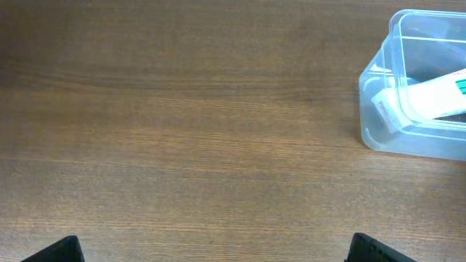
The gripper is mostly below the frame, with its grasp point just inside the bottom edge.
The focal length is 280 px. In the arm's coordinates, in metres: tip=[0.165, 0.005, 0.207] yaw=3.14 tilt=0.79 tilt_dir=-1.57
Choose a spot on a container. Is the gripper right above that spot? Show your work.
Container: pixel (378, 101)
Where the gripper would land: (218, 247)
Error right in the picture: about 0.184 m
Error up in the picture: about 0.158 m
Picture right, in the arm's axes = (cos(yaw), sin(yaw)) = (cos(3.14), sin(3.14)) = (-1.000, 0.002)
Picture up, in the arm's axes = (-sin(yaw), cos(yaw)) = (-0.002, -1.000)
Move = error right * picture right + error up * picture up = 0.184 * (-1.000, 0.002) + 0.158 * (-0.002, -1.000) = (-0.184, -0.158) m
Goal = tip + move = (0.165, 0.005) + (-0.184, -0.158) = (-0.019, -0.153) m
Distance to move = sqrt((-0.184)^2 + (-0.158)^2) = 0.243 m
Lined up (within 0.02 m)? 0.243 >= 0.02, so no
